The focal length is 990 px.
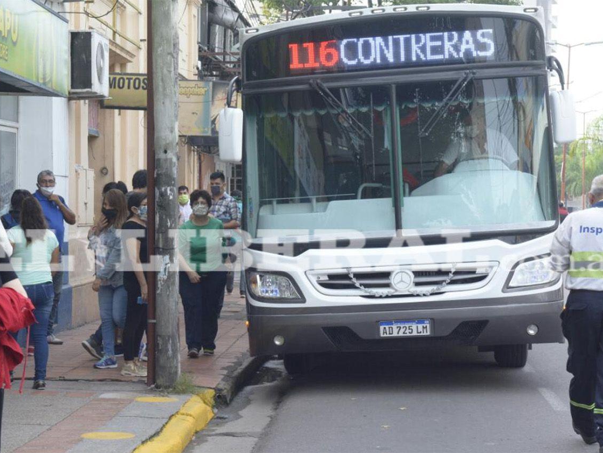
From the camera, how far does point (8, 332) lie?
14.6 feet

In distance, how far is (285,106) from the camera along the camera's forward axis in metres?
8.62

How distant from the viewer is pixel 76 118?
14.6 meters

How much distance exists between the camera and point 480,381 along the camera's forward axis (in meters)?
9.04

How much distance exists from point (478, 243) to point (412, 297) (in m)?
0.70

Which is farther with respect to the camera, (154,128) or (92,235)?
(92,235)

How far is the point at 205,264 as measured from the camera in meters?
10.3

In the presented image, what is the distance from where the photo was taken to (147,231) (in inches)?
333

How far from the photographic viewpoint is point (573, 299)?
6539 mm

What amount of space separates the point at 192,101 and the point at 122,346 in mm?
6681

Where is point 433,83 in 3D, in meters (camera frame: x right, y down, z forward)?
(1.13, -1.22, 8.45)

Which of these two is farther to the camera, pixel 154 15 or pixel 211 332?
pixel 211 332

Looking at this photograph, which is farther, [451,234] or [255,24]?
[255,24]

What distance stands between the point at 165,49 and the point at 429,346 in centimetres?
332

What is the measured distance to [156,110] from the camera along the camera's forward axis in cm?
828

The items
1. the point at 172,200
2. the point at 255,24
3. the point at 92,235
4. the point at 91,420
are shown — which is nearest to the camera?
the point at 91,420

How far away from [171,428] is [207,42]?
2511 centimetres

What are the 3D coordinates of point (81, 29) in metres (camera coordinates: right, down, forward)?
(-3.16, -2.83, 14.10)

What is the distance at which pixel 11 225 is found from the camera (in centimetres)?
935

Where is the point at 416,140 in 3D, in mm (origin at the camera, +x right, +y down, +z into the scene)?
(977, -730, 8397)

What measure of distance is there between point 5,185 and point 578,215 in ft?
26.1

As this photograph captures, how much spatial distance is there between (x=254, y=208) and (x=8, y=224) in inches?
99.9

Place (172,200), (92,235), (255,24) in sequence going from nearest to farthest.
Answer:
1. (172,200)
2. (92,235)
3. (255,24)
